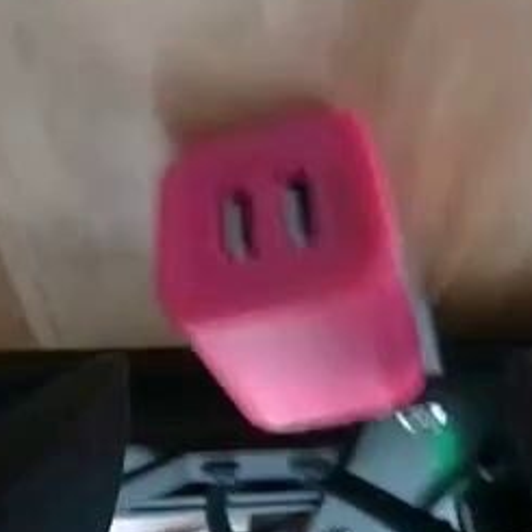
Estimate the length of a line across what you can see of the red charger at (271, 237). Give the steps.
Physical size ≈ 5.3 cm
Endpoints: (246, 121), (313, 429)
Size in pixels = √((313 - 246)² + (429 - 121)²) = 315 px
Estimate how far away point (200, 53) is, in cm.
10.1
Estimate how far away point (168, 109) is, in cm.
10.9
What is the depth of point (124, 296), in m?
0.15
